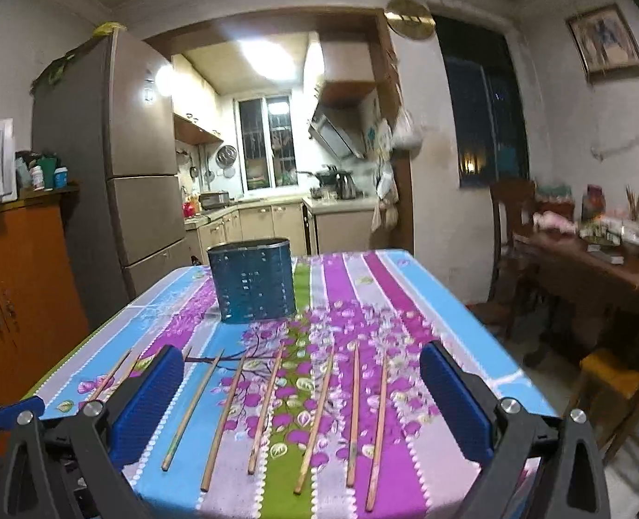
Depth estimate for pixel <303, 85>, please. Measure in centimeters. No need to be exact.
310 centimeters.
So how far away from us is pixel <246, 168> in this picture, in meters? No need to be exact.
3.60 meters.
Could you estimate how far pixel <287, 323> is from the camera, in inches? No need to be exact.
20 inches.
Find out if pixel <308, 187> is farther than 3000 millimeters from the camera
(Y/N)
Y.
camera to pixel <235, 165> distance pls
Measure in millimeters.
3475 millimeters.
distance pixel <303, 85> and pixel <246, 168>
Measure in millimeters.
1348 millimeters.
